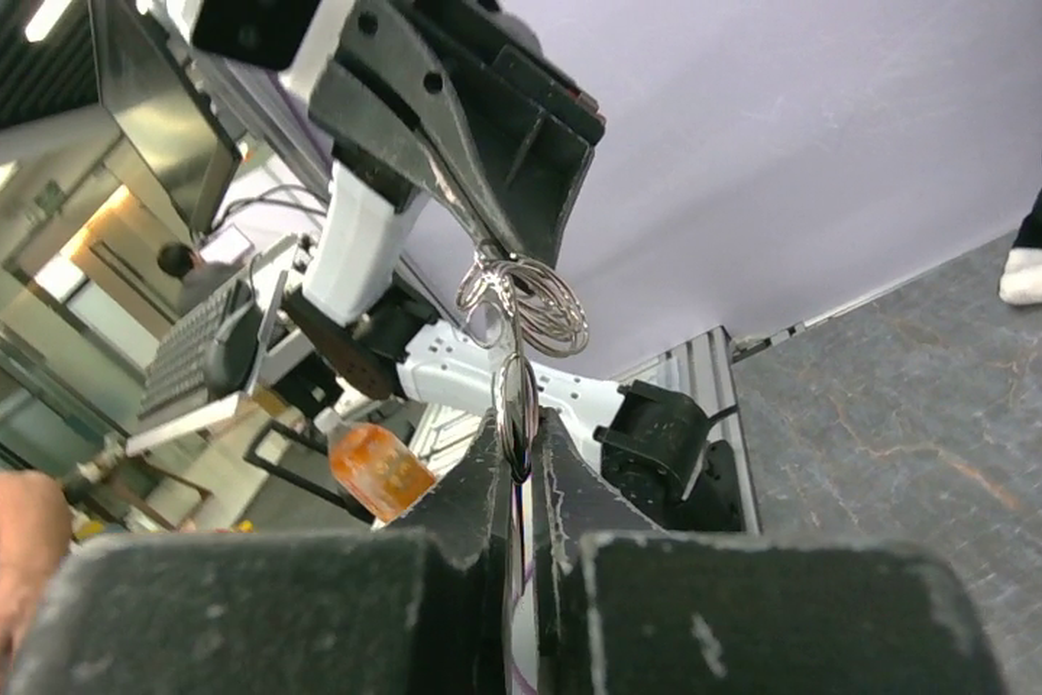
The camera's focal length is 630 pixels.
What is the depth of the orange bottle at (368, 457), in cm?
79.9
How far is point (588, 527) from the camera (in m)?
0.079
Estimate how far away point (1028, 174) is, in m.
0.631
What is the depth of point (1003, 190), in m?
0.643
